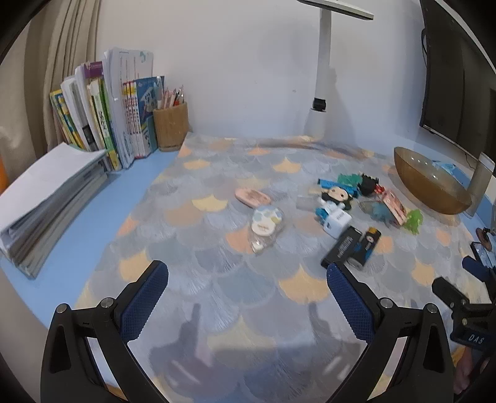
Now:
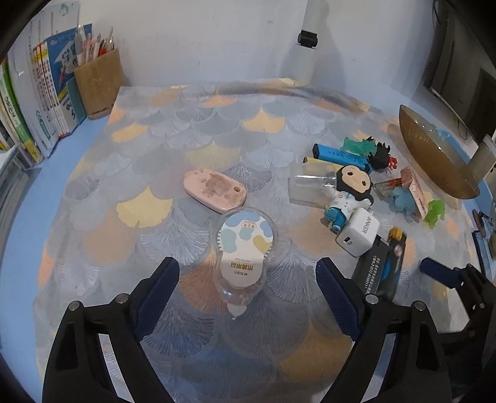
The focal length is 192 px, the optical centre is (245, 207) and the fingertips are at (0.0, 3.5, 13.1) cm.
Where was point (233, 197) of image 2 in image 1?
[262, 201]
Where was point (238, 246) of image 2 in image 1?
[262, 219]
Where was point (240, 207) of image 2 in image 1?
[266, 205]
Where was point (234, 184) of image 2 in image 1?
[263, 196]
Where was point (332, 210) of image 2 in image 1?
[319, 209]
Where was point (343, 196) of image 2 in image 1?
[327, 203]
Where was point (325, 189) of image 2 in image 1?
[318, 201]
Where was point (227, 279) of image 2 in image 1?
[254, 231]
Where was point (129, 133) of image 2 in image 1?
[196, 164]
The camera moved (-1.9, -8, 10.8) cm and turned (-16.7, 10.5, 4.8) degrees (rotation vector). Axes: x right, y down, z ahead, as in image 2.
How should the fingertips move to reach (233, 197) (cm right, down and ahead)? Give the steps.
In image 1: (262, 201)
Lens distortion: small
Corrected for the turn = (262, 201) rotated by (16.7, -10.5, -4.8) degrees = (223, 143)
Shift in y = 143 - 197 = -54 px
Pixels from centre = 143 - 207 = -64 px
Depth = (focal length * move down - pixels from centre * move ahead) / shift = (192 * (-8) - (-64) * 10.8) / (-54) = (-1536 - (-691.2)) / (-54) = -844.8 / (-54) = 15.6 cm
Right of the camera = (x - centre x) * depth / focal length = (233 - 245) * 15.6 / 192 = -1.0 cm
Down from the camera = (y - centre y) * depth / focal length = (197 - 207) * 15.6 / 192 = -0.8 cm
Offset = (right, down, depth) - fingertips = (-1.0, -0.8, 15.6) - (0.0, 3.5, 13.1) = (-1.0, -4.3, 2.5) cm
Would closing now pinch that exact spot? no
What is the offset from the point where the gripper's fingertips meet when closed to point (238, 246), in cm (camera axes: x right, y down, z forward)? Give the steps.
In image 1: (262, 219)
Lens distortion: small
Corrected for the turn = (262, 219) rotated by (16.7, -10.5, -4.8) degrees = (225, 162)
Shift in y = 162 - 246 = -84 px
Pixels from centre = 162 - 207 = -45 px
Depth = (focal length * move down - pixels from centre * move ahead) / shift = (192 * (-8) - (-45) * 10.8) / (-84) = (-1536 - (-486)) / (-84) = -1050 / (-84) = 12.5 cm
Right of the camera = (x - centre x) * depth / focal length = (238 - 245) * 12.5 / 192 = -0.5 cm
Down from the camera = (y - centre y) * depth / focal length = (246 - 207) * 12.5 / 192 = 2.5 cm
Offset = (right, down, depth) - fingertips = (-0.5, 2.5, 12.5) - (0.0, 3.5, 13.1) = (-0.5, -1.0, -0.6) cm
Would closing now pinch that exact spot? yes
